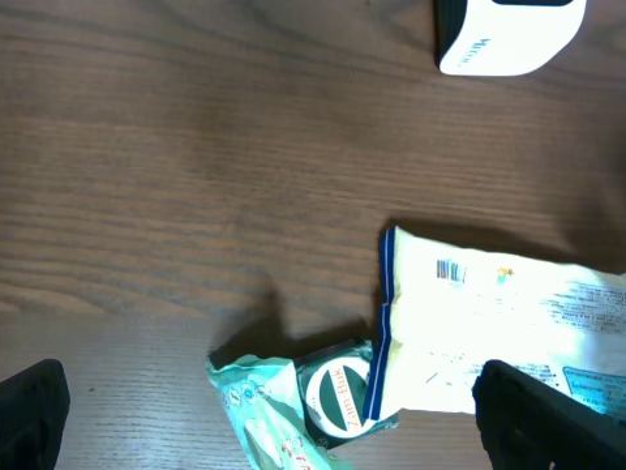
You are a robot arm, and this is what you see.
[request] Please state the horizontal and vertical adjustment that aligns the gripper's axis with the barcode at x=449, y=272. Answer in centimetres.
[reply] Right: 11.8 cm / down: 7.0 cm
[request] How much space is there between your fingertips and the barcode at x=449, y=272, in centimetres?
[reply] Around 21.6 cm
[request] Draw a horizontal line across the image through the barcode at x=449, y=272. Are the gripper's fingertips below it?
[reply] Yes
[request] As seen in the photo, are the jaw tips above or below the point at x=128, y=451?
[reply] Above
